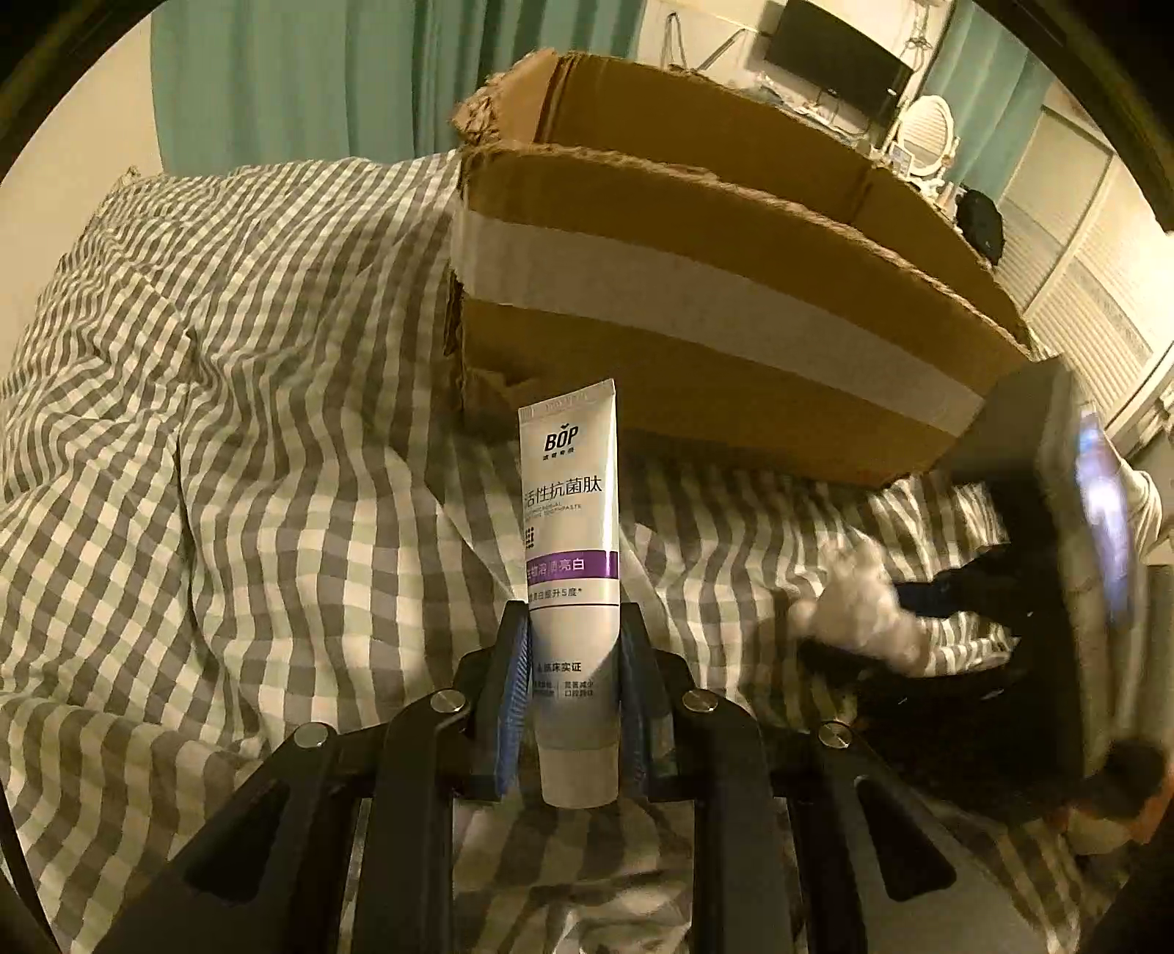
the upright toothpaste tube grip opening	2.3 centimetres
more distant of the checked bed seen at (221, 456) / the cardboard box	the checked bed
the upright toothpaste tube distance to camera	10.7 centimetres
